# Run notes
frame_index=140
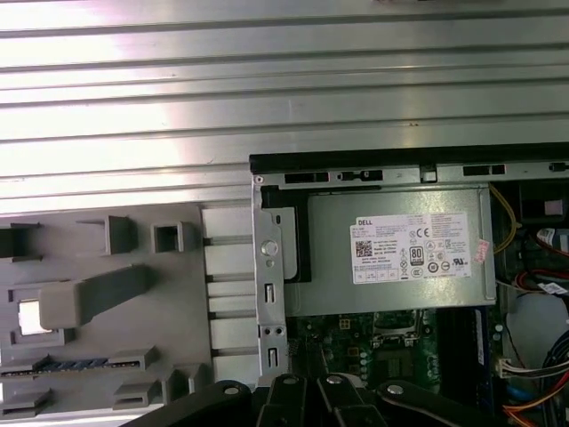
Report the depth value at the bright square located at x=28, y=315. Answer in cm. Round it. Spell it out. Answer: Thirty-five centimetres
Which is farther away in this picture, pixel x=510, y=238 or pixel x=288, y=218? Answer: Pixel x=510, y=238
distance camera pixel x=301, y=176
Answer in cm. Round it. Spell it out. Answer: Twenty-two centimetres
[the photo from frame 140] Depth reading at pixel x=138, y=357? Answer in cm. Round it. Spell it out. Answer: Thirty-five centimetres
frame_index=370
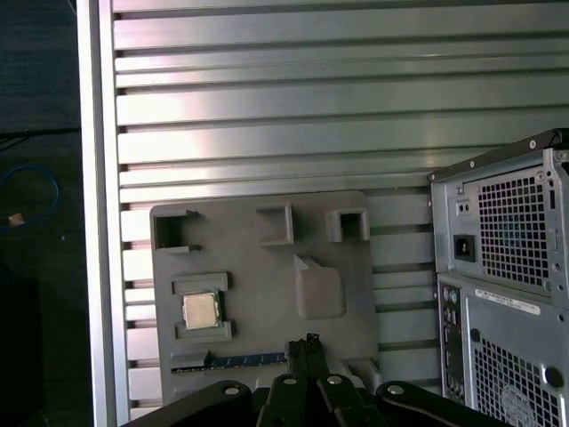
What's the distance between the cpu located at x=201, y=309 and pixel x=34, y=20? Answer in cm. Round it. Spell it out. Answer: One hundred forty-five centimetres
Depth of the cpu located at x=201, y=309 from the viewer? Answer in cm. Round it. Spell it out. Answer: Thirty-four centimetres
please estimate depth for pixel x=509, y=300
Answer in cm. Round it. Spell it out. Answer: Twenty-four centimetres
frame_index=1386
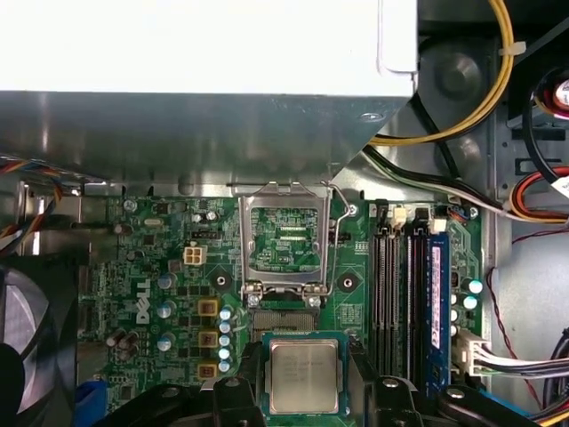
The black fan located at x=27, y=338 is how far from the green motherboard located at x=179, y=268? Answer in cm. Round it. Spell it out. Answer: Eight centimetres
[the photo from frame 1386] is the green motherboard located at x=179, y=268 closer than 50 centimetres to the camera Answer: Yes
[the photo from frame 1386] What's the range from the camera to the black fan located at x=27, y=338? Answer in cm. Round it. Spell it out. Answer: Fifteen centimetres
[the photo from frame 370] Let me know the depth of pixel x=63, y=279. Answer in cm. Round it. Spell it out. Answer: One hundred twenty centimetres
